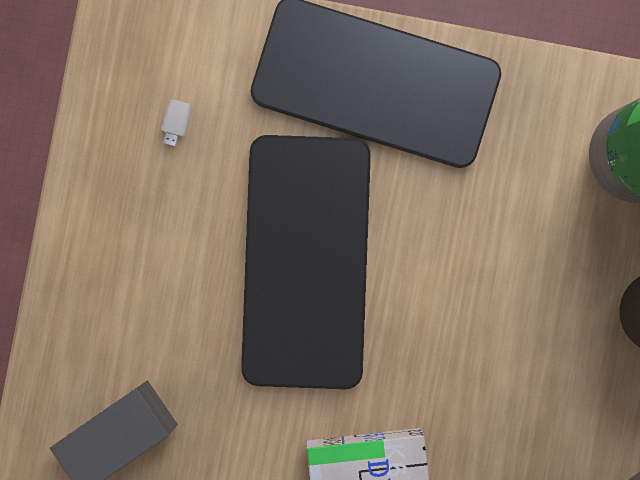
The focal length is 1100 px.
**I'd like the distance from the camera to the phone near (306,262). I need it in inches. Number only.**
26.0

**Find the distance between the block near (115,435) and the camera. I need it in inches. Number only.**
24.5

**Which lies at the greater depth: the spot at (7,317) or the plug near (175,121)?**
spot at (7,317)

**Would you say the spot at (513,102) lies more than 10 in from where the camera is? (Y/N)**
Y.

**Camera distance of the spot at (630,134), in inches? Number only.**
22.8

**Tell me the distance between the camera and the spot at (476,110). I need it in inches. Number only.**
26.0

